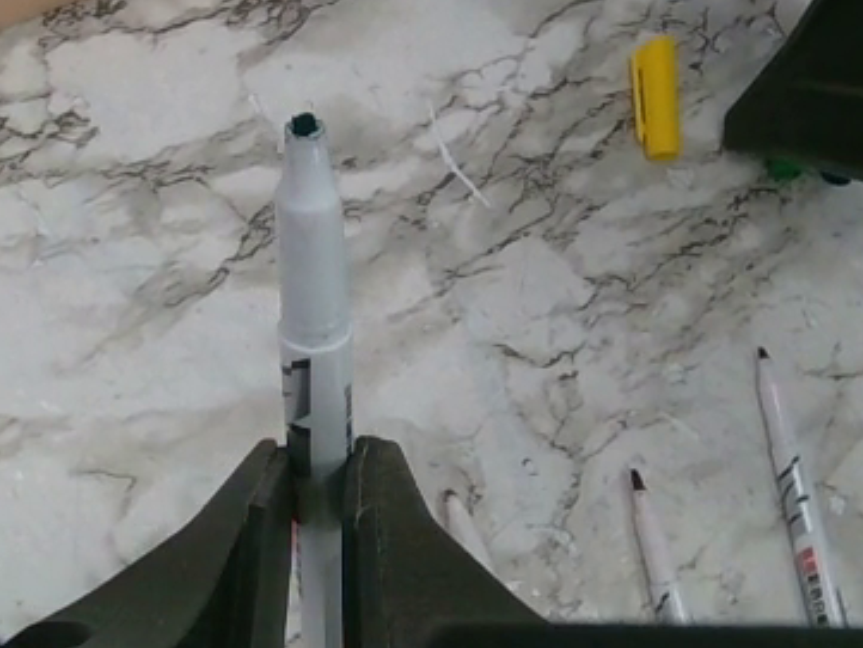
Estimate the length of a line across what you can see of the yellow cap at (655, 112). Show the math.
True size ≈ 4.2 cm
Edge pixels: (652, 39), (658, 159)
Apparent size = sqrt((658 - 652)^2 + (159 - 39)^2) = 120 px
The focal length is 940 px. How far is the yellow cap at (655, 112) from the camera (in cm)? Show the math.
Distance = focal length * true size / apparent size = 940 * 4.2 / 120 = 32.9 cm
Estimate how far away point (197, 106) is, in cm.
28.6
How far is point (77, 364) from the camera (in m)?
0.265
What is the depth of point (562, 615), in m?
0.287
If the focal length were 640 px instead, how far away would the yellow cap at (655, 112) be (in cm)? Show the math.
Distance = focal length * true size / apparent size = 640 * 4.2 / 120 = 22.4 cm
